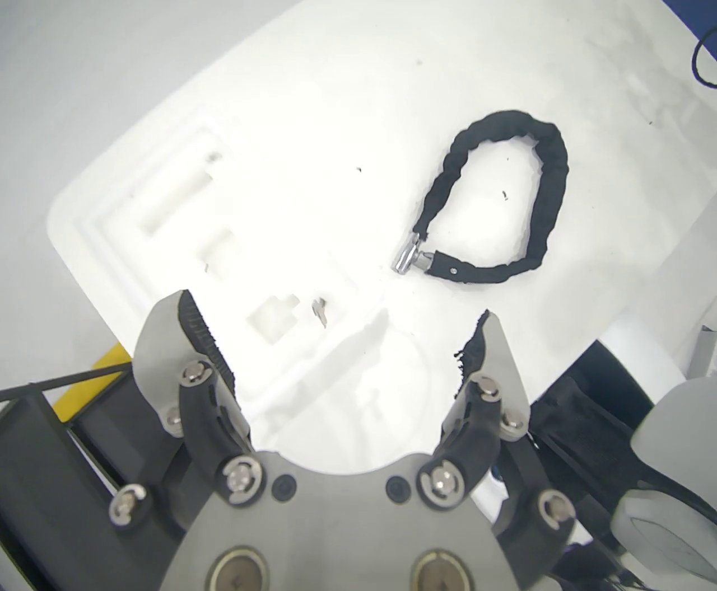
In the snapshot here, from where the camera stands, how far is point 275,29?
1.113ft

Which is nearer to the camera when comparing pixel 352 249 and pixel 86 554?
pixel 352 249

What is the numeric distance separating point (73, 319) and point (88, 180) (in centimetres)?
89.3

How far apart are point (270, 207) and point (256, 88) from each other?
16.4cm

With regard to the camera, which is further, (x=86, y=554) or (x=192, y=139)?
(x=86, y=554)

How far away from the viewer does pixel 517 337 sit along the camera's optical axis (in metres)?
0.315

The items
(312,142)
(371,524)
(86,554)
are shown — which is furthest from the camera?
(86,554)

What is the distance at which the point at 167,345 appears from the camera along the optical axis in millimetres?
94

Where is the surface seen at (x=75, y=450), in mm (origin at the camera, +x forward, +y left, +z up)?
(527, 575, -324)

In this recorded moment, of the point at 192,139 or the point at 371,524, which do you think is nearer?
the point at 371,524

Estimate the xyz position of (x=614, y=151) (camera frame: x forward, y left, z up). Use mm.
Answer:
(329, -365, 200)

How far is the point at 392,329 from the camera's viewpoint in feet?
1.036

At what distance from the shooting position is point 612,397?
0.578 meters

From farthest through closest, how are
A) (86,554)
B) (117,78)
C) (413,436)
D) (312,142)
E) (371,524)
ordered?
1. (86,554)
2. (117,78)
3. (312,142)
4. (413,436)
5. (371,524)

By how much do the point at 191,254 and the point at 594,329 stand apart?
1.657 feet

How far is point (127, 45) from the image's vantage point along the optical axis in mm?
367

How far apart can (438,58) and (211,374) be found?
0.462 metres

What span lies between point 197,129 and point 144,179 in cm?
9.3

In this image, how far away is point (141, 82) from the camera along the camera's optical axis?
357 mm

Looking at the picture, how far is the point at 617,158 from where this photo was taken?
0.328m

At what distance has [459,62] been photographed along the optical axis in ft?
1.110

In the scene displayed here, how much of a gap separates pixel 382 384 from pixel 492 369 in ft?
0.753

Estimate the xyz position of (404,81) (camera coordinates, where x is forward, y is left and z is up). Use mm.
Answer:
(337, -80, 285)
